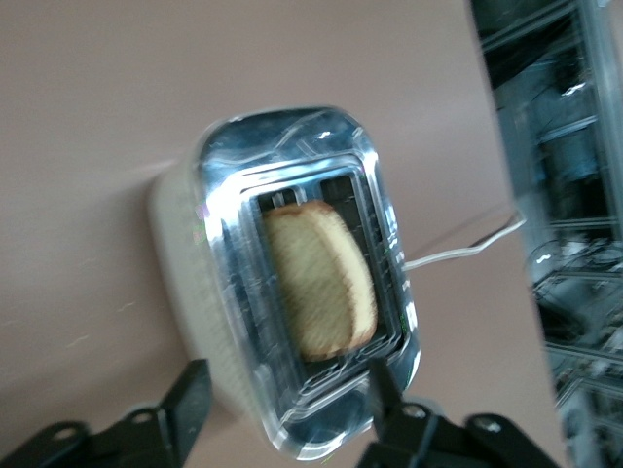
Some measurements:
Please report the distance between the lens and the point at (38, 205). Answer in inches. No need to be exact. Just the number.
13
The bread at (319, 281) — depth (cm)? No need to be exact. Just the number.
25
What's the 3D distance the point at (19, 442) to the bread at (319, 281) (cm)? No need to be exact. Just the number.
29
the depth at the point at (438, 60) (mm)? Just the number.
634
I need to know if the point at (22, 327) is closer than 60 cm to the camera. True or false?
True
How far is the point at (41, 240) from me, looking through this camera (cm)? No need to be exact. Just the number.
33
